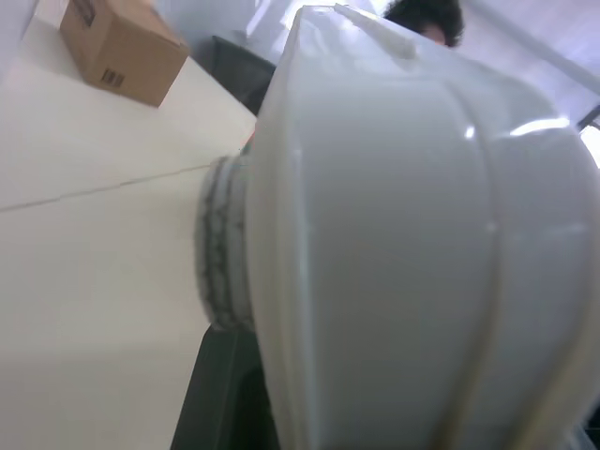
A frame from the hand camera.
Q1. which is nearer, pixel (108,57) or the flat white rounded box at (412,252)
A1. The flat white rounded box at (412,252).

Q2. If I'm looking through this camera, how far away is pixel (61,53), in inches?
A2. Approx. 15.5 in.

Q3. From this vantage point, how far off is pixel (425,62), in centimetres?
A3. Approx. 6.3 cm.

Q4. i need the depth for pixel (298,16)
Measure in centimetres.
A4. Approx. 7.4 cm.

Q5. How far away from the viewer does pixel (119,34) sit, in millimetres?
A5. Approx. 370 mm.

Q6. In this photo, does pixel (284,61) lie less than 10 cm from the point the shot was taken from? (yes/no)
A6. Yes.

